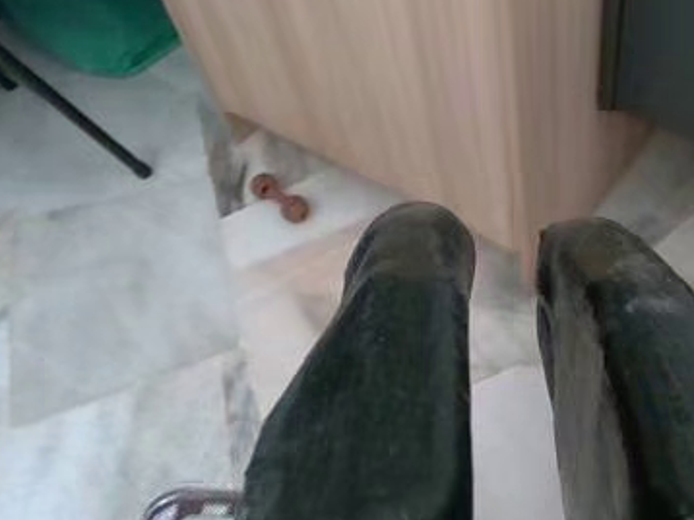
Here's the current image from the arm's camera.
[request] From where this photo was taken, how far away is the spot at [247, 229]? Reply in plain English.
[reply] Seen from the camera, the spot at [247, 229] lies at a depth of 114.5 cm.
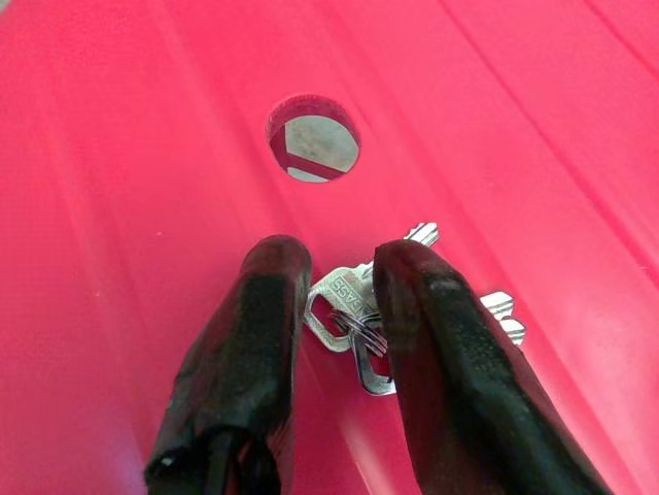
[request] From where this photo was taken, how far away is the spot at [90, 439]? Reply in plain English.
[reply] Seen from the camera, the spot at [90, 439] lies at a depth of 9.8 cm.
